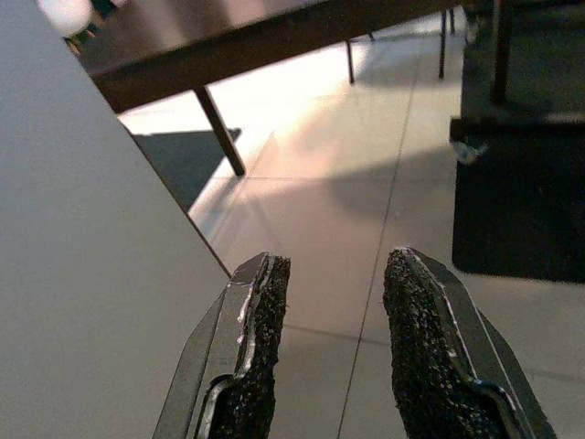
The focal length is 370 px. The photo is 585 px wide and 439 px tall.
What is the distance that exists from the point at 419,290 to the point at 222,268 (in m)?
0.77

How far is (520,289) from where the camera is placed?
80.6 centimetres

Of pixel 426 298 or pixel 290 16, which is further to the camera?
pixel 290 16

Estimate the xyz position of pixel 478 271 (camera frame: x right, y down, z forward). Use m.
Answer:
(0.422, 0.121, 0.855)

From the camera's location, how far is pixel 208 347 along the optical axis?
0.07 metres

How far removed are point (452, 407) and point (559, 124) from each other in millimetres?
1210

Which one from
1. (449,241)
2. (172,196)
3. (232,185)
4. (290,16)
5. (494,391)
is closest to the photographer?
(494,391)

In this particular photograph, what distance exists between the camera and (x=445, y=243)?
926 millimetres

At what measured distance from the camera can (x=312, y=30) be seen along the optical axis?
525mm

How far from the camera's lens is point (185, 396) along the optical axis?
0.209ft

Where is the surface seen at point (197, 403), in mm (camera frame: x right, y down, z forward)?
(-17, 31, 62)

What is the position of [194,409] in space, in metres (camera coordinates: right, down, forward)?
(-0.017, 0.032, 0.062)

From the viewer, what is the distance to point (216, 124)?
1211 millimetres

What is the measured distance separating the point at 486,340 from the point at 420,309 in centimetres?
1.6

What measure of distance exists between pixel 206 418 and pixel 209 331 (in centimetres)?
1.8

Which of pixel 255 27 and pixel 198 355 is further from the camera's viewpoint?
pixel 255 27

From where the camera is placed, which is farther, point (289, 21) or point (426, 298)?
point (289, 21)

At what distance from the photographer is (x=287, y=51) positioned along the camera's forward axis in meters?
0.55

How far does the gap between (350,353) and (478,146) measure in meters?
0.75

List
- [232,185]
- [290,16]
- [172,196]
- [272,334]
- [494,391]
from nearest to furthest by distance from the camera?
[494,391], [272,334], [290,16], [172,196], [232,185]

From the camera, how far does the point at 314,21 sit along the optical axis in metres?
0.52

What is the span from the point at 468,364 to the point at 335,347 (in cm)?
80.1

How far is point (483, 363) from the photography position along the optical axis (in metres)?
0.06
